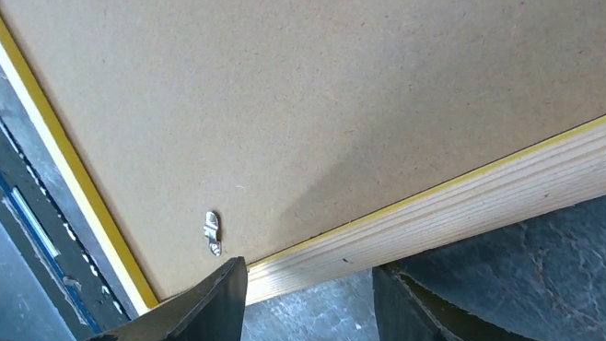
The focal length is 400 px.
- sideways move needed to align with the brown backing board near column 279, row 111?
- left: 1.1 centimeters
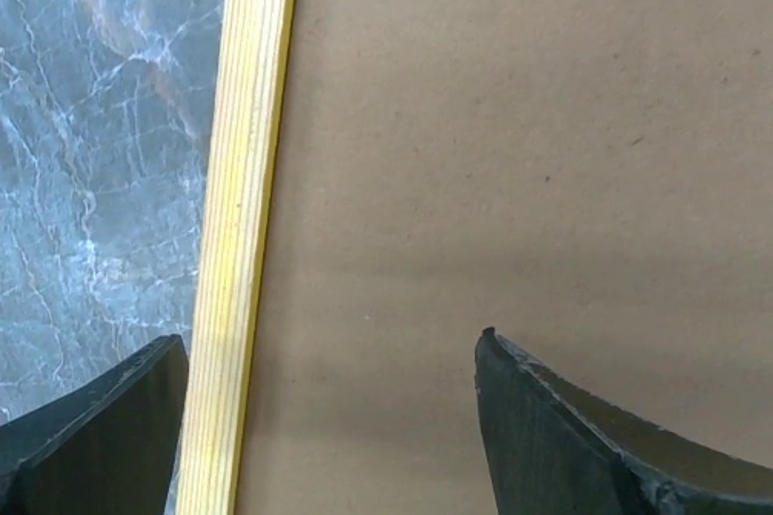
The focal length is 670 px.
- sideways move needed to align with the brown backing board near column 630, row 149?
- right: 7.3 centimeters
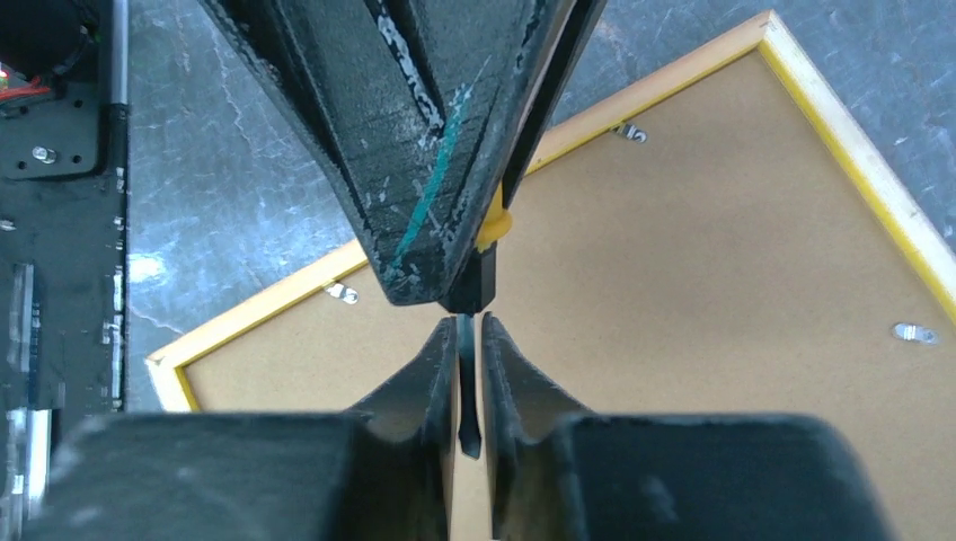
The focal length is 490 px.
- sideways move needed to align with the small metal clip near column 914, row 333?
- right: 24.8 centimeters
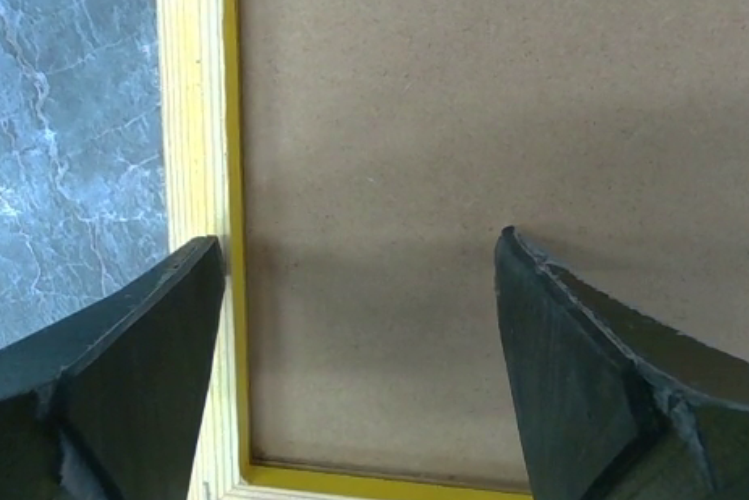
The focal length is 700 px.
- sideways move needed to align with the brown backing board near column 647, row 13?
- right: 5.8 centimeters
